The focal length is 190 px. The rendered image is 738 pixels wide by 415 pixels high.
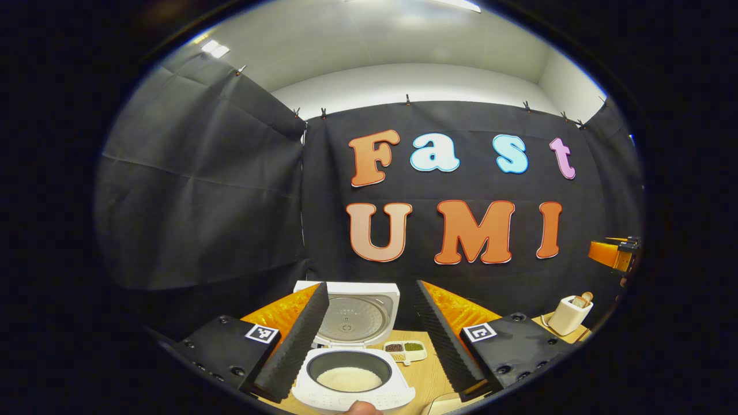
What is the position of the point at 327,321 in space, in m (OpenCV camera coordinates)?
(-0.105, 0.324, 0.375)

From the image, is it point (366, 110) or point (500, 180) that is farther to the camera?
point (366, 110)

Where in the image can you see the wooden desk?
(423, 377)

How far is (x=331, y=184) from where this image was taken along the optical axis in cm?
103.7

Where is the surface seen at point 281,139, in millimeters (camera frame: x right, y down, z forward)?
(-508, -454, 913)

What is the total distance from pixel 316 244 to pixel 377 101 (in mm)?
1108

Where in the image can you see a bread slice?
[583,299]

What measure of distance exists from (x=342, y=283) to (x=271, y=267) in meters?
0.585

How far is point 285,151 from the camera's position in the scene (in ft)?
3.101

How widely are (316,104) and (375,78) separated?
0.518 m

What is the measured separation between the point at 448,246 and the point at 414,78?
1338 mm

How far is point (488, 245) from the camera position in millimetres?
675

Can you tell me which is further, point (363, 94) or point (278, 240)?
point (363, 94)

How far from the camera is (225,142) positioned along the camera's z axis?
1.745 ft

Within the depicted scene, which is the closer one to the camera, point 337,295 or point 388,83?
point 337,295

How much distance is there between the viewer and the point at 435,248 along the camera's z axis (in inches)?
30.33

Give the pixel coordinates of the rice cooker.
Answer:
(353, 377)

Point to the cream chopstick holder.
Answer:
(567,315)

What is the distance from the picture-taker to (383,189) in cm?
91.2

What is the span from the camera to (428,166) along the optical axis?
0.842 meters

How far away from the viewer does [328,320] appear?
0.375 m
